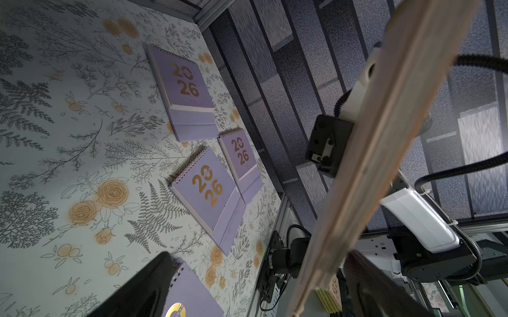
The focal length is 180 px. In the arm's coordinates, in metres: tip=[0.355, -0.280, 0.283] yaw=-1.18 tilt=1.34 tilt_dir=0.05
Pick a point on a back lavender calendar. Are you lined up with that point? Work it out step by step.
Back lavender calendar: pixel (205, 188)
Where the gripper would land if lowered vertically: (75, 289)
Offset right in the picture ~ 0.140 m
Offset up in the picture ~ 0.191 m
Picture right, in the arm's axes = (cos(yaw), sin(yaw)) = (cos(-1.18), sin(-1.18)) = (0.381, -0.925)
Picture up, in the arm's axes = (-sin(yaw), cos(yaw)) = (0.925, 0.381)
Move = offset right * picture right + offset up * picture up = 0.140 * (0.381, -0.925) + 0.191 * (0.925, 0.381) = (0.230, -0.057) m
Target = tip + move = (0.355, -0.280) + (0.230, -0.057) = (0.585, -0.337) m
Distance to move = sqrt(0.230**2 + (-0.057)**2) = 0.237 m
Lined up (within 0.02 m)? 0.237 >= 0.02, so no
